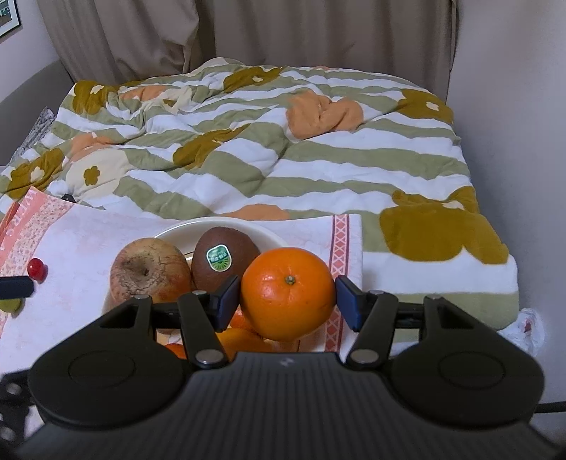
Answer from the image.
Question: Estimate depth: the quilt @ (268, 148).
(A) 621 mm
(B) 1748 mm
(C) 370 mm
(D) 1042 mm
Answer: (A)

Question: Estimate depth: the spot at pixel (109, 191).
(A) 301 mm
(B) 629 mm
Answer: (B)

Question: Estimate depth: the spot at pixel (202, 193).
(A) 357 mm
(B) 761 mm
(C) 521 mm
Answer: (C)

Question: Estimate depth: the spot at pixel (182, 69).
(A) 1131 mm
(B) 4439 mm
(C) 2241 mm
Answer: (A)

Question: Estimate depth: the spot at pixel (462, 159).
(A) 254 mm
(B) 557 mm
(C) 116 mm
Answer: (B)

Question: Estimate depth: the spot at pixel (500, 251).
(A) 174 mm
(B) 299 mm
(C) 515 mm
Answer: (B)

